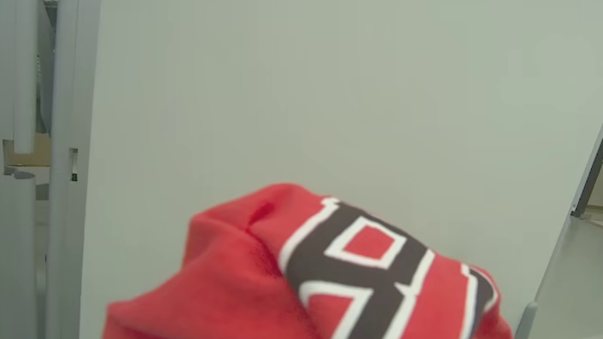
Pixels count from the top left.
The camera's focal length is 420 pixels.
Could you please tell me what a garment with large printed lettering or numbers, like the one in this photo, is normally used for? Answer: It is normally worn as clothing on the body.
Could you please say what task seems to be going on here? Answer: Handling a piece of clothing.
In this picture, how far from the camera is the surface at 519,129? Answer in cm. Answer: 75.4 cm.
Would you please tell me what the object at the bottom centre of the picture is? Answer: It is a crumpled red piece of fabric with a black and white printed design, which looks like a garment.
